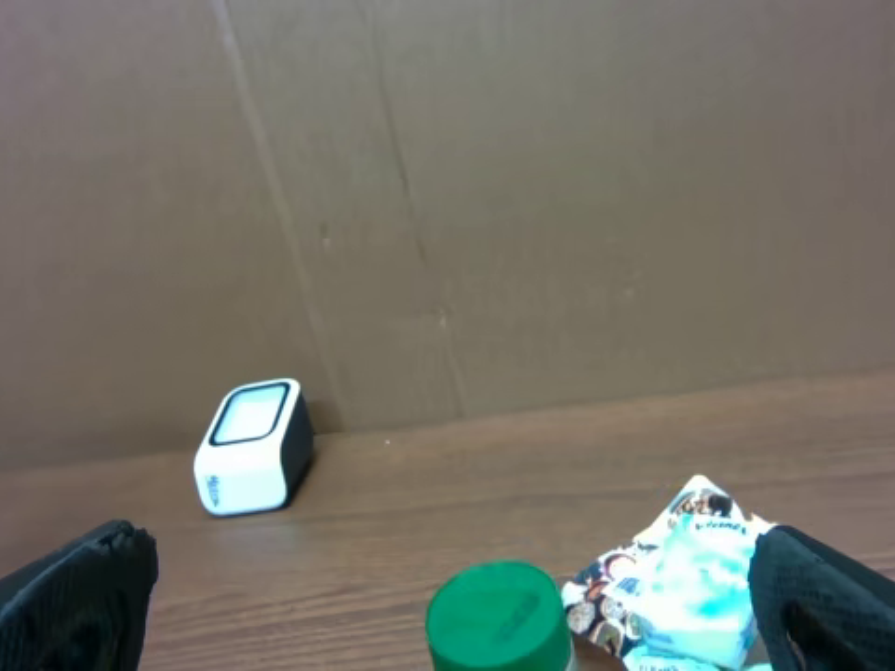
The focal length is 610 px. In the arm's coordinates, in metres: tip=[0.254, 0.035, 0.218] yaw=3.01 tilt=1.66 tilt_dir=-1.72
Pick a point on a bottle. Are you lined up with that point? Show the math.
Bottle: pixel (496, 627)
Spot straight below the gripper: below the image
Error right in the image ≈ -0.020 m
Error up in the image ≈ 0.133 m
Image right, in the arm's axes = (cos(yaw), sin(yaw)) = (cos(3.01), sin(3.01)) = (-0.991, 0.131)
Image up, in the arm's axes = (-sin(yaw), cos(yaw)) = (-0.131, -0.991)
Move = error right · image right + error up · image up = -0.020 · (-0.991, 0.131) + 0.133 · (-0.131, -0.991) = (0.002, -0.134) m
New position = tip + move = (0.254, 0.035) + (0.002, -0.134) = (0.256, -0.099) m
Distance to move = √(0.002² + (-0.134)²) = 0.134 m
Lined up (within 0.02 m)? 0.134 ≥ 0.02, so no
